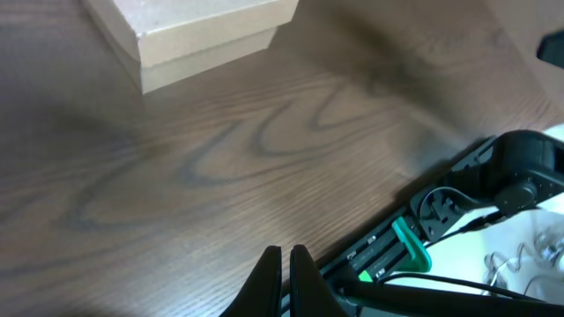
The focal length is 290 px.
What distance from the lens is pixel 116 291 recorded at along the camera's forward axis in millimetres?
268

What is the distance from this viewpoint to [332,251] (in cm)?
36.7

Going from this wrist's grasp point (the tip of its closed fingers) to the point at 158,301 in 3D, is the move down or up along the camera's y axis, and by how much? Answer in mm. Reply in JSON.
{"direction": "down", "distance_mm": 106}

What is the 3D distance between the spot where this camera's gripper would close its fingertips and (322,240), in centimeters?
28.5

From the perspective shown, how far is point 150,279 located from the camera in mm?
282

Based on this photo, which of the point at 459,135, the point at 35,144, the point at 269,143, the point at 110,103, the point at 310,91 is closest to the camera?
the point at 35,144

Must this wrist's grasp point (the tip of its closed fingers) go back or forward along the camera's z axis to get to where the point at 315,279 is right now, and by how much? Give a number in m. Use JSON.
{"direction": "back", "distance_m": 0.027}

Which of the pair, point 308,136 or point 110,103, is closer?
point 110,103

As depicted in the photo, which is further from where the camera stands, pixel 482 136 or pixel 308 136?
pixel 482 136

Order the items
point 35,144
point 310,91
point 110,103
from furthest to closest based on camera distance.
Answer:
point 310,91, point 110,103, point 35,144

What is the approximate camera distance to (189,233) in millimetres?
309

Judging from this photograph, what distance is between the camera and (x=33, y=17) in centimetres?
31.3

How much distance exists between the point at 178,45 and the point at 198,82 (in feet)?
0.269

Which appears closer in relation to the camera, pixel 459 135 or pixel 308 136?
pixel 308 136

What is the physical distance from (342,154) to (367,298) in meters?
0.206

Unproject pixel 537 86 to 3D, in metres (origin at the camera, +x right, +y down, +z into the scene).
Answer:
(0.657, -0.188, 0.734)

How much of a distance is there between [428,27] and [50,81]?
2.232 ft

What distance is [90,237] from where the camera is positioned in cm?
27.3

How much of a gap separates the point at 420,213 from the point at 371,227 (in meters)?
0.075

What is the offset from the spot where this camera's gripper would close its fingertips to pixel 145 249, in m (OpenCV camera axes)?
(-0.139, 0.058, 0.193)

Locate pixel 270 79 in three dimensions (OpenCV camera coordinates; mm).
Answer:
(-20, -115, 412)

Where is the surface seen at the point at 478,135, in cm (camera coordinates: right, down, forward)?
(38.8, -4.8, 56.7)

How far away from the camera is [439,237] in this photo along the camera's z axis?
41.1cm

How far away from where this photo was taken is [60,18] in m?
0.323

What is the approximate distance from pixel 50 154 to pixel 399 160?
456 millimetres

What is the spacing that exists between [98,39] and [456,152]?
1.915 feet

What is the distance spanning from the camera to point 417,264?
1.261 feet
